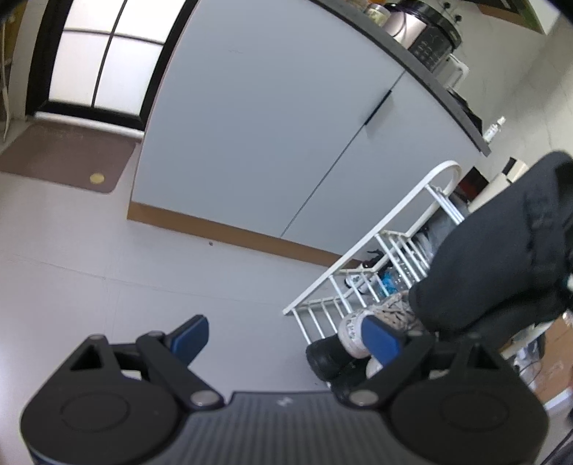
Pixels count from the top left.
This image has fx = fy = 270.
1. Less than 15 inches between the lens and the surface at (336, 267)? (Y/N)
N
2. Seen from the camera, which is farther off, the surface at (389, 166) or the surface at (222, 367)?
surface at (389, 166)
3. Please report the distance between the lens and the surface at (360, 65). In inches, please. Digits only.
21.1
4. Which is the more distant of the surface at (257, 227) and the surface at (179, 97)?
surface at (257, 227)
